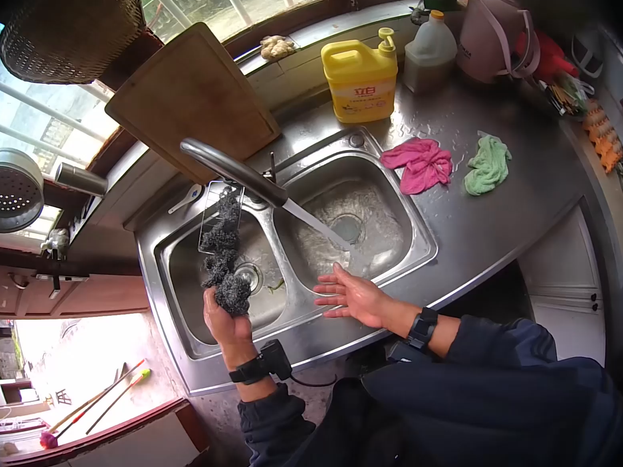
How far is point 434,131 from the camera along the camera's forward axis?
53.4cm

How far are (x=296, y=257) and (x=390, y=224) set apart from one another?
289mm

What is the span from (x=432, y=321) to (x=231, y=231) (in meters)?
0.365

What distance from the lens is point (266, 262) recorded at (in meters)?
0.797

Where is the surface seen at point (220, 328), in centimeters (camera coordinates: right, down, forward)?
(-14.7, 15.4, 35.7)

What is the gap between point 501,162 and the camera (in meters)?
0.464

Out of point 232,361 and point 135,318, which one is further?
point 135,318

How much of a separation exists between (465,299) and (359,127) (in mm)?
1427

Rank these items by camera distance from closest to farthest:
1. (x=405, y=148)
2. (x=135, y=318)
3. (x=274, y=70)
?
1. (x=274, y=70)
2. (x=405, y=148)
3. (x=135, y=318)

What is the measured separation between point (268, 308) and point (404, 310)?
1.654 ft

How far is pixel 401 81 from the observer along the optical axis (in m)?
0.562

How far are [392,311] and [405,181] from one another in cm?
30.5

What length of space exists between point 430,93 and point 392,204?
1.191 ft

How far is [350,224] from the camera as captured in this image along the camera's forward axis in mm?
718

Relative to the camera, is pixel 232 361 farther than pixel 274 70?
No

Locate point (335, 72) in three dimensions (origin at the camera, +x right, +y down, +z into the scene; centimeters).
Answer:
(4.8, -31.0, 39.8)

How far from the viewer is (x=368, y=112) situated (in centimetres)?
51.4

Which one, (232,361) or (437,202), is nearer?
(232,361)

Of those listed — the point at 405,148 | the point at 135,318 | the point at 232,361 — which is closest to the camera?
the point at 232,361

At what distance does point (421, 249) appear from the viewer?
1.730 feet

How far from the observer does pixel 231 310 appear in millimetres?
379

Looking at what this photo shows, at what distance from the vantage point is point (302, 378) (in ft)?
4.177

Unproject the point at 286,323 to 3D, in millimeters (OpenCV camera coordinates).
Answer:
(-59, 214, 555)
